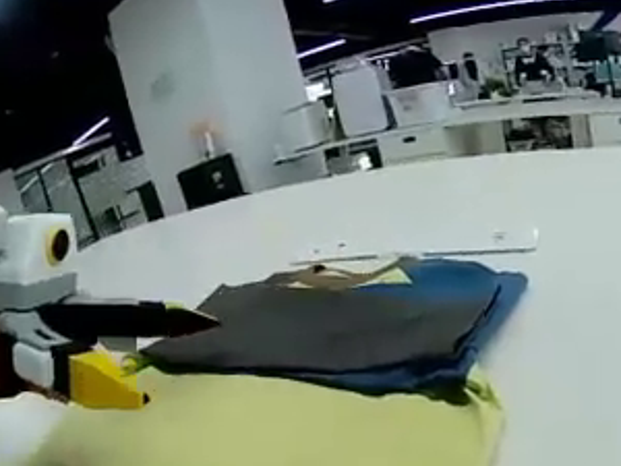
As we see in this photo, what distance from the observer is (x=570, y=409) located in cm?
18.5

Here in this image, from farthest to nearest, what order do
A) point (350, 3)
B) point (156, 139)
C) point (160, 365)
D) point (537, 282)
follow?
point (350, 3) > point (156, 139) > point (160, 365) > point (537, 282)

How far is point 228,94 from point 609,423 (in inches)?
110.50

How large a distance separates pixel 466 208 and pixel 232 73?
8.153 ft

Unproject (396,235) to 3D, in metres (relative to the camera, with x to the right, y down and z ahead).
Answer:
(0.109, 0.002, 0.549)

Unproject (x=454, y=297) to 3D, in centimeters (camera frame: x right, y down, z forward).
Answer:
(10.8, 4.7, 31.2)

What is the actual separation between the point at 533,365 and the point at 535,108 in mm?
2517

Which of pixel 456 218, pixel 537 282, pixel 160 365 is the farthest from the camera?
pixel 456 218

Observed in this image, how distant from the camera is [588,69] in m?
3.87

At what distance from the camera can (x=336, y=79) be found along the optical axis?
2332mm

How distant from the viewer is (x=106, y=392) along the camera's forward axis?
195 mm

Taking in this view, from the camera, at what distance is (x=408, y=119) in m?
2.24

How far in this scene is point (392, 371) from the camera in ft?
0.83

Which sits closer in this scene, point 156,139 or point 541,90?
point 156,139

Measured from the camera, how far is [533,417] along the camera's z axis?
0.19 meters

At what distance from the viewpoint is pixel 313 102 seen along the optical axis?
2.54 meters

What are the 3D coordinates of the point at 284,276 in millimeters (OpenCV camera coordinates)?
(-29, 48, 482)

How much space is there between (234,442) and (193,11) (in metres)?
2.97

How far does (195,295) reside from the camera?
56.9 centimetres

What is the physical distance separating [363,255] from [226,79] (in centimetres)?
248.9

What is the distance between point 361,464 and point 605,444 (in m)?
0.12

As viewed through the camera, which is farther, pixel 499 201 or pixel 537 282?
pixel 499 201
